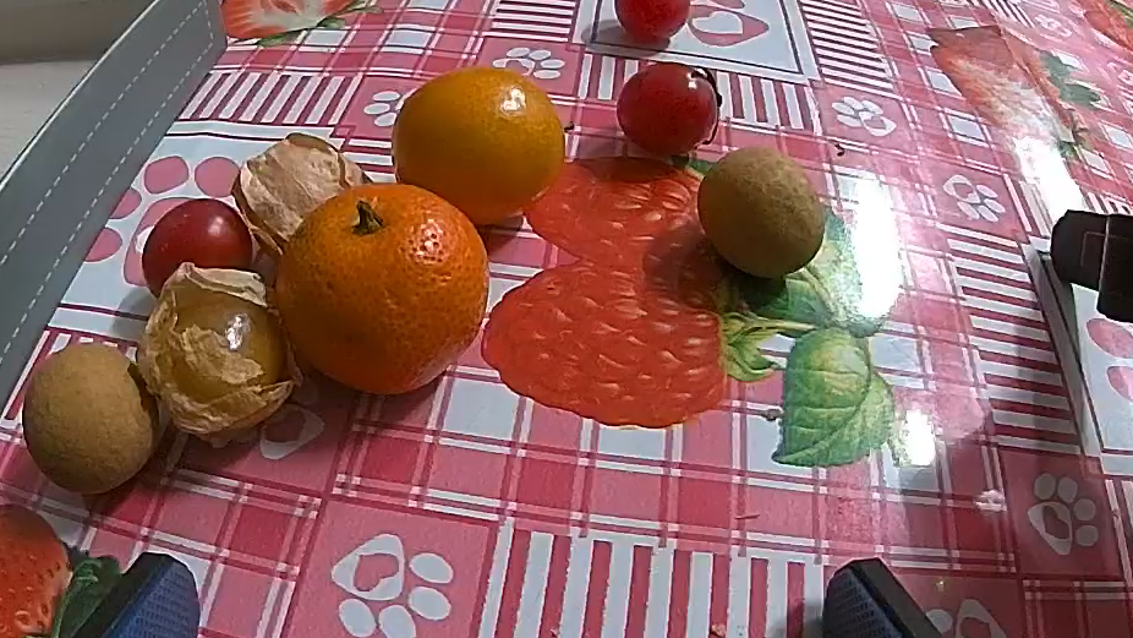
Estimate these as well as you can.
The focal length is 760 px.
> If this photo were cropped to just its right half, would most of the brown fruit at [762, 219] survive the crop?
Yes.
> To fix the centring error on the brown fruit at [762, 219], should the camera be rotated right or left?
Right.
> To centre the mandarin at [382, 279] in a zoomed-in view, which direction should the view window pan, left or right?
Left.
